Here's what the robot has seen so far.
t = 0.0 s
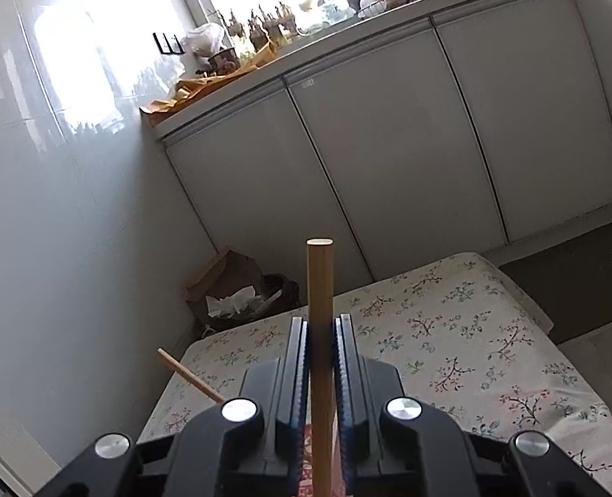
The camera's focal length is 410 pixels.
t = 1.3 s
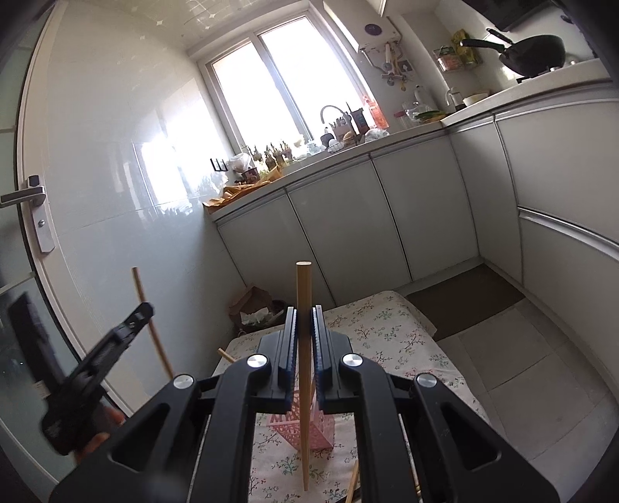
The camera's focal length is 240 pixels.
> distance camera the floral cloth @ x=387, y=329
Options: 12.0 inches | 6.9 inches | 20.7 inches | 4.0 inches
20.7 inches
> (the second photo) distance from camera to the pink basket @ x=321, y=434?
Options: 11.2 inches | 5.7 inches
11.2 inches
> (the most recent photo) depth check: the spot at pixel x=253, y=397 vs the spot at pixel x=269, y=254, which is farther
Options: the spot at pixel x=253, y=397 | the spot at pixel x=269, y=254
the spot at pixel x=269, y=254
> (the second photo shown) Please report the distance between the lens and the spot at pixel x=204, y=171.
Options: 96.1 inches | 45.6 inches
45.6 inches
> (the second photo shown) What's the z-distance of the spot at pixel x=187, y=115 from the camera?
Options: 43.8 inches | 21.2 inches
43.8 inches
